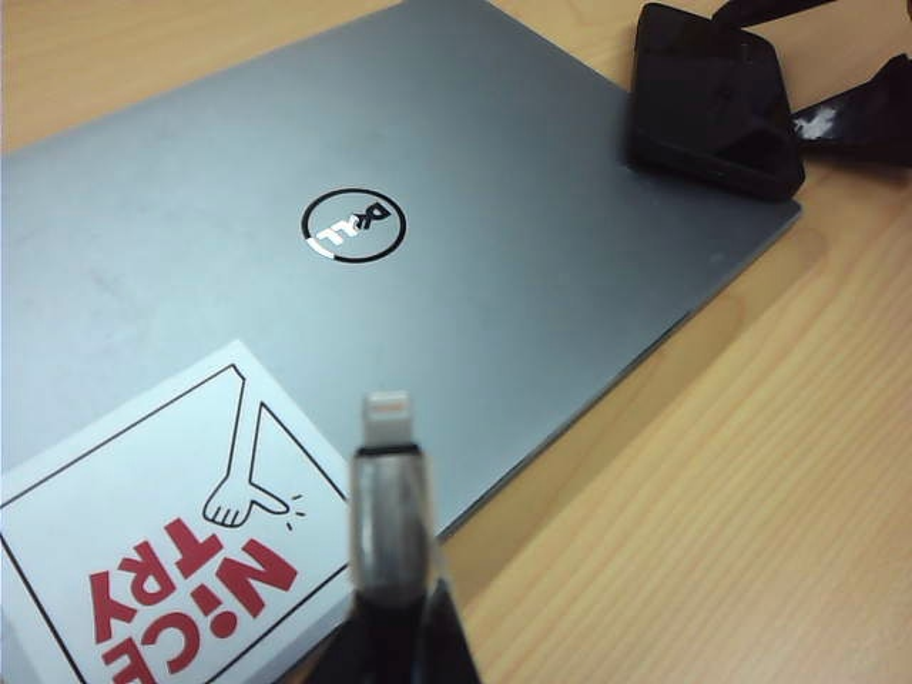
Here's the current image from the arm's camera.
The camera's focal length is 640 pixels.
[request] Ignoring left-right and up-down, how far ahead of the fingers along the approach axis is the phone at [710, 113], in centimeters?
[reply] Still 25.4cm.
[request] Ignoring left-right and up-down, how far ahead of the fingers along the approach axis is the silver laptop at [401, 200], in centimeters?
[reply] Still 19.6cm.
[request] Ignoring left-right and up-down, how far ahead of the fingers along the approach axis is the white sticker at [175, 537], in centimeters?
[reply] Still 6.7cm.
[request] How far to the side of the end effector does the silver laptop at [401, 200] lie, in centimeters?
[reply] 2.0cm to the left or so.
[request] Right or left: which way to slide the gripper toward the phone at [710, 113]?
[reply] I'm going with right.
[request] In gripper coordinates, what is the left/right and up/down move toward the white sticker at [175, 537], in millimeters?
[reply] Go 73mm to the left and 56mm down.
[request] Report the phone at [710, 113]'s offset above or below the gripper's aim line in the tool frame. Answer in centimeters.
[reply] You'd move 2.6cm up.
